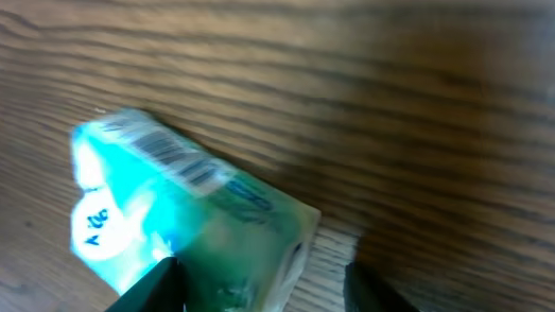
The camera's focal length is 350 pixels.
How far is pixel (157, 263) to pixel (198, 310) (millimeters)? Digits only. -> 16
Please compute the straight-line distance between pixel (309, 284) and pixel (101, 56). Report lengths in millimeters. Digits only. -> 112
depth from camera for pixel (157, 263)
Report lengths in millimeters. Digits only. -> 89
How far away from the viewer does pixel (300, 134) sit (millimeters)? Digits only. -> 98
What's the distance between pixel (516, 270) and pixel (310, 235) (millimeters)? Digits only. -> 50
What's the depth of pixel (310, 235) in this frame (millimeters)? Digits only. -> 100
